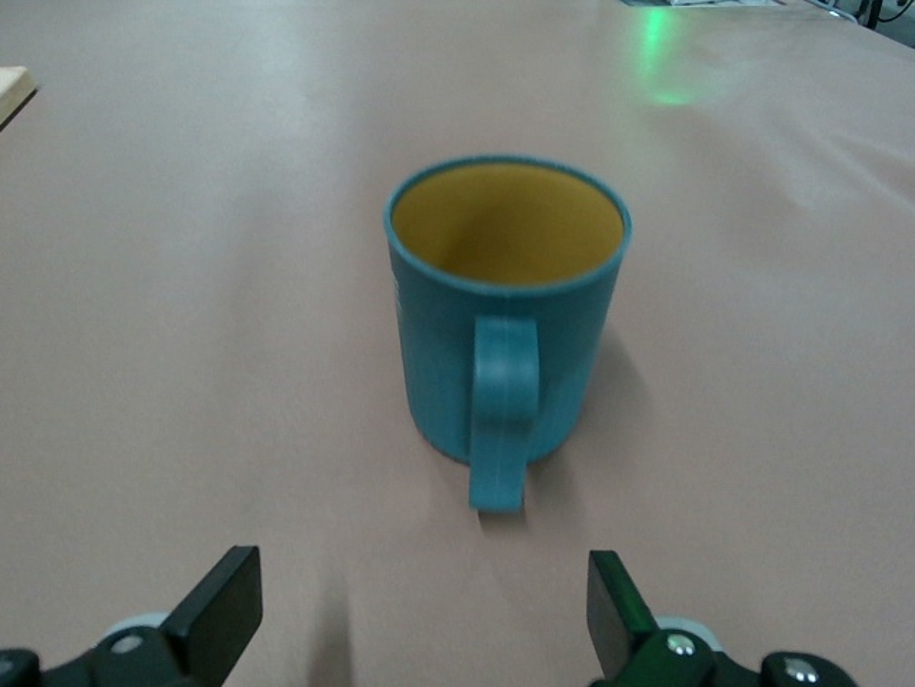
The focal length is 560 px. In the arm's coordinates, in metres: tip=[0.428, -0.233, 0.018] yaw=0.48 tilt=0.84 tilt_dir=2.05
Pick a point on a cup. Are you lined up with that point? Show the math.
Cup: at (506, 244)
Where the gripper would land, going straight down: (432, 595)
Gap right in the image ≈ 0.031 m
Gap up in the image ≈ 0.122 m
Image right, in the arm's axes = (cos(yaw), sin(yaw)) = (cos(0.48), sin(0.48)) = (0.887, 0.462)
Image up, in the arm's axes = (-sin(yaw), cos(yaw)) = (-0.462, 0.887)
Move = gap right * image right + gap up * image up = 0.031 * (0.887, 0.462) + 0.122 * (-0.462, 0.887) = (-0.029, 0.123) m
New position = tip + move = (0.428, -0.233) + (-0.029, 0.123) = (0.399, -0.110) m
Distance to move = sqrt((-0.029)^2 + 0.123^2) = 0.126 m
Lined up (within 0.02 m)? 0.126 >= 0.02, so no
